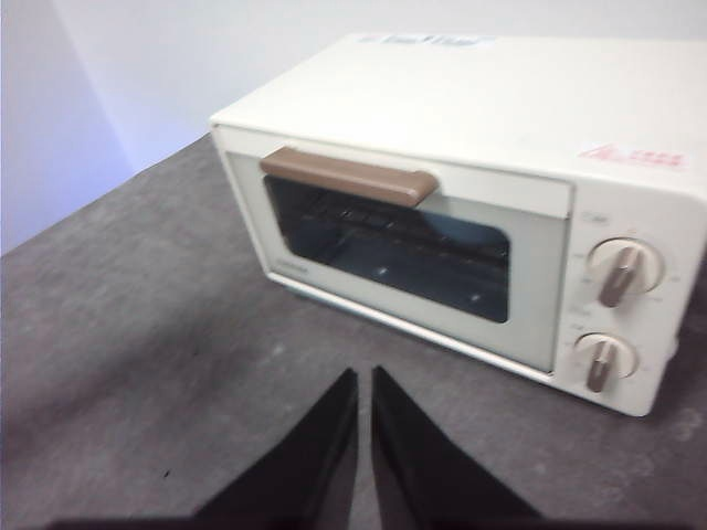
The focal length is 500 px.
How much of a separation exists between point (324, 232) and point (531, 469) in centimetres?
24.7

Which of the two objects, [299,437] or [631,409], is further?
[631,409]

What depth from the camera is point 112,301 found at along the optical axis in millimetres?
583

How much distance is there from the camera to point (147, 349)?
0.51 m

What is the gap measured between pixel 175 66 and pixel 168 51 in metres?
0.03

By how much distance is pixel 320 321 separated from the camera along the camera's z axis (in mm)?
499

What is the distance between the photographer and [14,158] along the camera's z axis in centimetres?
94.8

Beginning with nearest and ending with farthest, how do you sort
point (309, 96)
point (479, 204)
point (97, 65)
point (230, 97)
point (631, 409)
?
point (479, 204)
point (631, 409)
point (309, 96)
point (230, 97)
point (97, 65)

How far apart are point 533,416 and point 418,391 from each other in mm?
91

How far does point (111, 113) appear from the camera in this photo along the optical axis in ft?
3.50

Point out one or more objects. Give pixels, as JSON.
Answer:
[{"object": "bowl", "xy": [464, 237]}]

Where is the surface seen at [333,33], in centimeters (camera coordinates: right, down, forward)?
(-4.4, -34.7, 75.4)

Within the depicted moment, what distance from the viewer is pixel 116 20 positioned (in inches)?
36.15

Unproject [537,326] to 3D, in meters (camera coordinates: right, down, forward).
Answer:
(0.121, 0.043, 0.345)

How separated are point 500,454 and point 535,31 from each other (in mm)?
520

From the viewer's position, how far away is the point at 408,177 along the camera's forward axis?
12.39 inches

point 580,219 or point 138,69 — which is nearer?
point 580,219

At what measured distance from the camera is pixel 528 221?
0.29m
